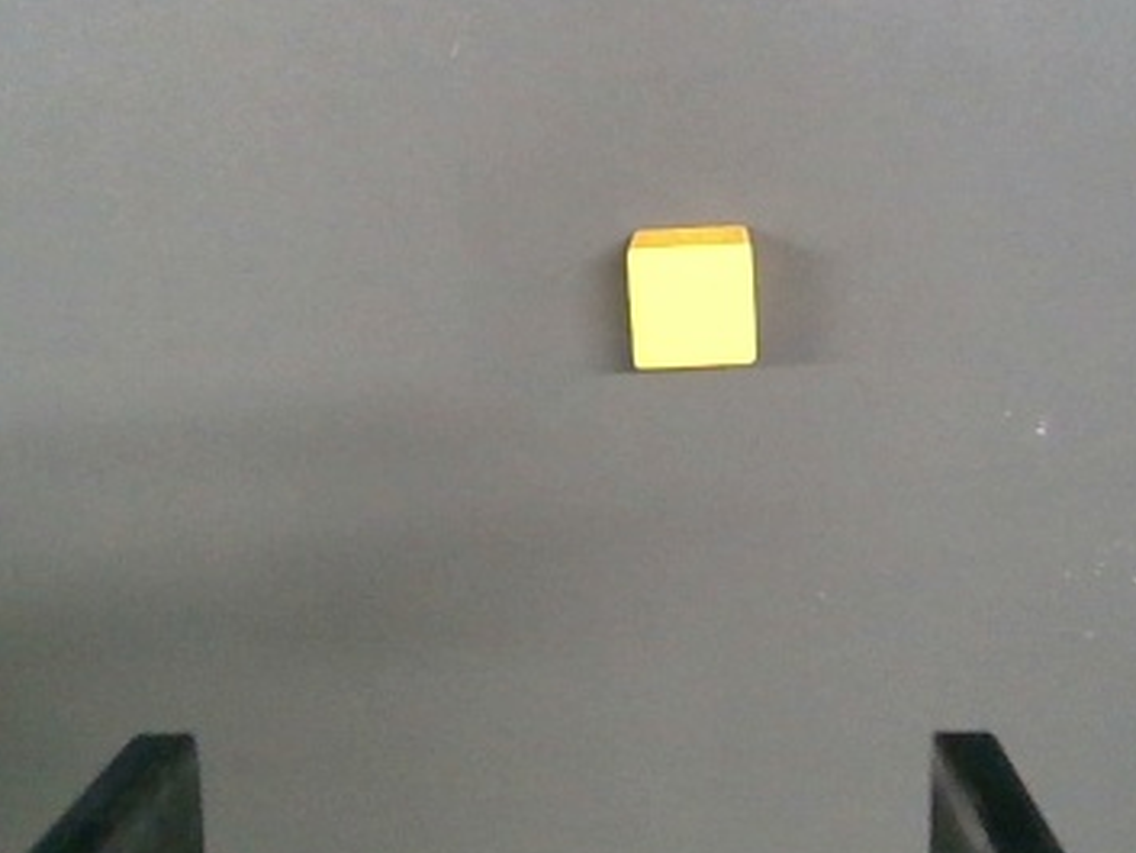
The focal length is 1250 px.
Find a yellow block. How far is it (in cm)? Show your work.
Pixel: (690, 300)
Opposite edges: (625, 299), (757, 299)
Apparent span = 757 − 625 = 132 px
Real span ≈ 5.3 cm
Depth = focal length × real span / apparent span = 1250 × 5.3 / 132 = 50.2 cm
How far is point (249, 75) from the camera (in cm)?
54.4
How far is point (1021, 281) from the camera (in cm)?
54.7
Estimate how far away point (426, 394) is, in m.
0.57
